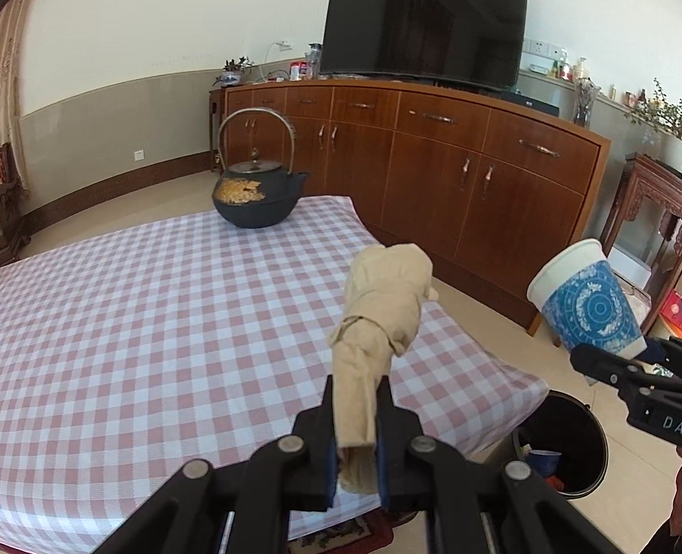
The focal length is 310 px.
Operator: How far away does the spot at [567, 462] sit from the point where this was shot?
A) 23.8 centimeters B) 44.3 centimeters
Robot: B
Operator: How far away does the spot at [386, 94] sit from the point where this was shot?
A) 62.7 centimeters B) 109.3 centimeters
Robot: B
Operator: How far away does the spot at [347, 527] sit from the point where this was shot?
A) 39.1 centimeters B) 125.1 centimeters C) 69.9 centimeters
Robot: A
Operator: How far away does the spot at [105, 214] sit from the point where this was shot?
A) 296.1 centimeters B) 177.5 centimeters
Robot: B
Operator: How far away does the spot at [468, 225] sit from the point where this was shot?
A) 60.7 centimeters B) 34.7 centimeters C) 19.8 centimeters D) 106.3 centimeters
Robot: D
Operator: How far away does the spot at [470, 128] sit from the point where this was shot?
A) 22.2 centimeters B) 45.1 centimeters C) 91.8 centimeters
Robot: C
